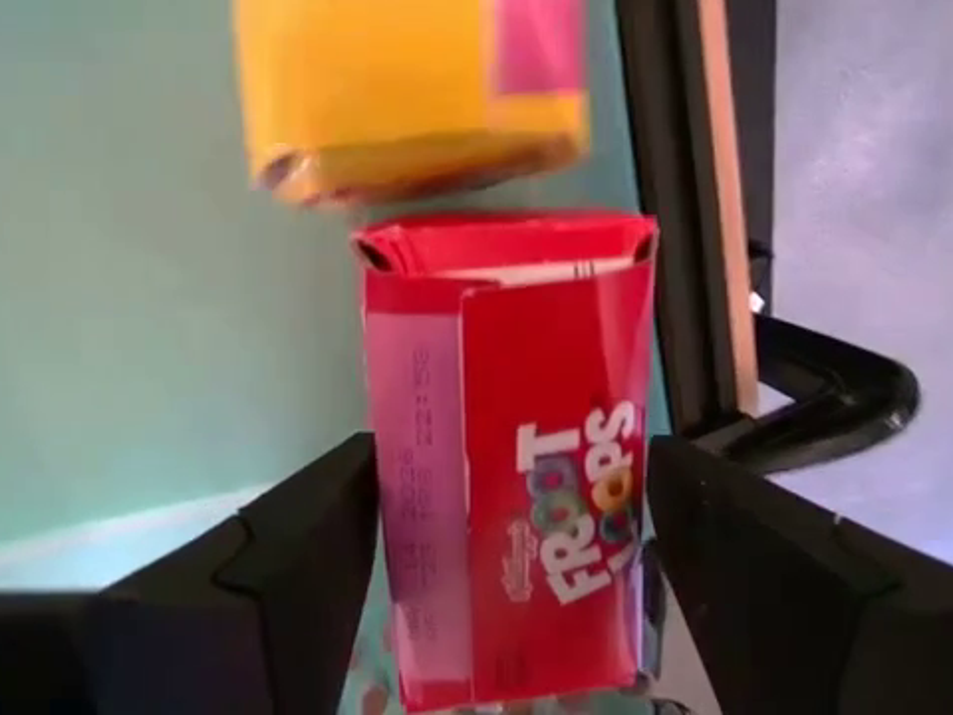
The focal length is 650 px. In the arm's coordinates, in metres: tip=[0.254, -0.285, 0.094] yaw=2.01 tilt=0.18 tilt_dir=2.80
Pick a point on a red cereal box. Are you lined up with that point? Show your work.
Red cereal box: pixel (509, 294)
Where the gripper would land: (522, 463)
Gap right in the image ≈ -0.007 m
Gap up in the image ≈ 0.031 m
Image right, in the arm's axes = (cos(yaw), sin(yaw)) = (cos(2.01), sin(2.01)) = (-0.425, 0.905)
Image up, in the arm's axes = (-sin(yaw), cos(yaw)) = (-0.905, -0.425)
Move = gap right * image right + gap up * image up = -0.007 * (-0.425, 0.905) + 0.031 * (-0.905, -0.425) = (-0.025, -0.020) m
Target = tip + move = (0.254, -0.285) + (-0.025, -0.020) = (0.229, -0.305) m
Length of the move = sqrt((-0.025)^2 + (-0.020)^2) = 0.032 m
Lined up (within 0.02 m)? 0.032 >= 0.02, so no
